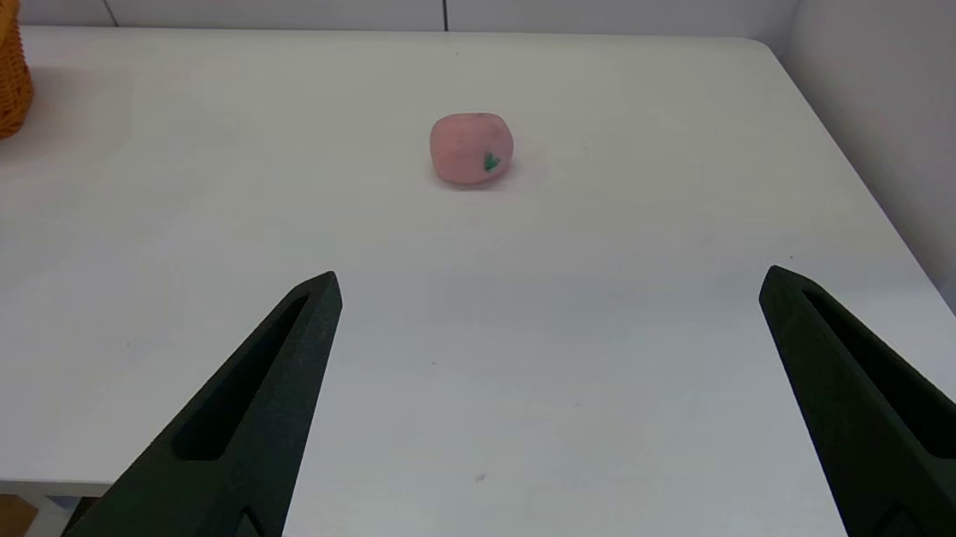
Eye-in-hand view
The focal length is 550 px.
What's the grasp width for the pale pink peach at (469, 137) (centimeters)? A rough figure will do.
around 6 cm
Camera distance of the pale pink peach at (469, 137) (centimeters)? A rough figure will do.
around 40 cm
